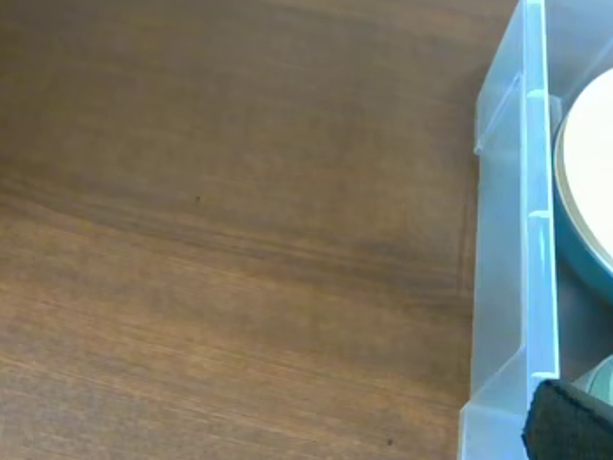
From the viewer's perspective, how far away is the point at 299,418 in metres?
0.35

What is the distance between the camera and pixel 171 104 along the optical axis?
1.498 ft

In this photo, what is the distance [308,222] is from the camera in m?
0.42

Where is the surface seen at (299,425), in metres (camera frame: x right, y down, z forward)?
(-0.005, 0.119, 0.352)

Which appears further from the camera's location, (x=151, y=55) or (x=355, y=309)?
(x=151, y=55)

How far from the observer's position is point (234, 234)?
1.340 ft

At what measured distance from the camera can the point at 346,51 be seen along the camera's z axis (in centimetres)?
51.1

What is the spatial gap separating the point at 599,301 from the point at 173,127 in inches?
13.36

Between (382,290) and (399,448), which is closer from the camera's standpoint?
(399,448)

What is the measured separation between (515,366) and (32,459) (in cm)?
26.8

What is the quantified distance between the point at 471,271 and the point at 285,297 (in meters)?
0.14

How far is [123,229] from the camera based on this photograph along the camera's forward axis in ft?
1.30

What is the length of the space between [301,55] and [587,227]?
10.67 inches

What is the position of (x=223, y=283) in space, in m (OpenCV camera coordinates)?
(-0.057, 0.037, 0.389)

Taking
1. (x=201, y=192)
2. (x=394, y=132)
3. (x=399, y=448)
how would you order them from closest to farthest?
1. (x=399, y=448)
2. (x=201, y=192)
3. (x=394, y=132)

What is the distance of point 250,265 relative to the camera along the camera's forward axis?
0.40m

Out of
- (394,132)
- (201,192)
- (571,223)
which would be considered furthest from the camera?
(394,132)

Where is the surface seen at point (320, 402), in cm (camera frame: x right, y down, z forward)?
(0.8, 10.8, 36.1)

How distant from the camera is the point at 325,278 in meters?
0.40

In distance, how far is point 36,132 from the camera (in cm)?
42.7

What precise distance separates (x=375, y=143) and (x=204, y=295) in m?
0.19

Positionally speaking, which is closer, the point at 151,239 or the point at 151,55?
the point at 151,239

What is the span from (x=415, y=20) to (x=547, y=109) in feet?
0.86
